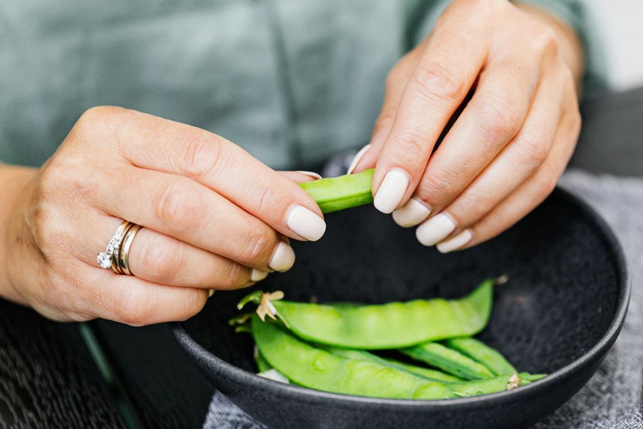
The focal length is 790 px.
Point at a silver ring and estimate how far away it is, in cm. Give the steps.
Position in the image: (113, 246)
Edges: (101, 267), (127, 221)
Apparent span = sqrt((127 - 101)^2 + (267 - 221)^2) = 53 px
Real span ≈ 1.8 cm
Depth = focal length * real span / apparent span = 790 * 1.8 / 53 = 26.8 cm
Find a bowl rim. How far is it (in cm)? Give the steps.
Position in the image: (454, 402)
Edges: (197, 363), (628, 302)
Apparent span = sqrt((628 - 197)^2 + (363 - 302)^2) = 435 px
Real span ≈ 13.6 cm
Depth = focal length * real span / apparent span = 790 * 13.6 / 435 = 24.7 cm
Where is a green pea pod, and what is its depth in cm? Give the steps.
Position in the image: (356, 370)
Edges: (260, 351), (520, 384)
Apparent span = sqrt((520 - 260)^2 + (384 - 351)^2) = 262 px
Real span ≈ 9.6 cm
Depth = focal length * real span / apparent span = 790 * 9.6 / 262 = 28.9 cm
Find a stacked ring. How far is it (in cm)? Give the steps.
Position in the image: (118, 249)
Edges: (111, 269), (130, 222)
Apparent span = sqrt((130 - 111)^2 + (269 - 222)^2) = 51 px
Real span ≈ 1.7 cm
Depth = focal length * real span / apparent span = 790 * 1.7 / 51 = 26.3 cm
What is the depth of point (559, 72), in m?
0.331
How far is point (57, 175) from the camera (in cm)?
27.3
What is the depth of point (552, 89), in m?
0.323
